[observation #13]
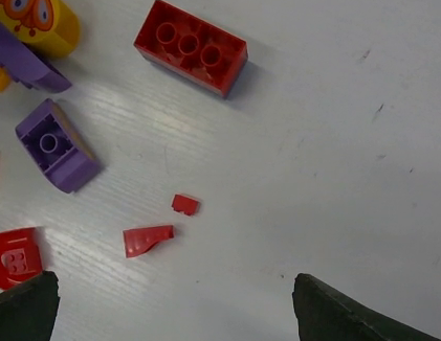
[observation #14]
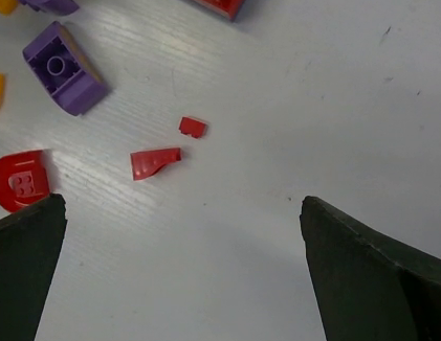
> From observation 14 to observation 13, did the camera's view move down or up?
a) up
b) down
a
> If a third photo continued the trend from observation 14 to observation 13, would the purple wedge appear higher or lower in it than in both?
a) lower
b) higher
a
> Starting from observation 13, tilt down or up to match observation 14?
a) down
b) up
a
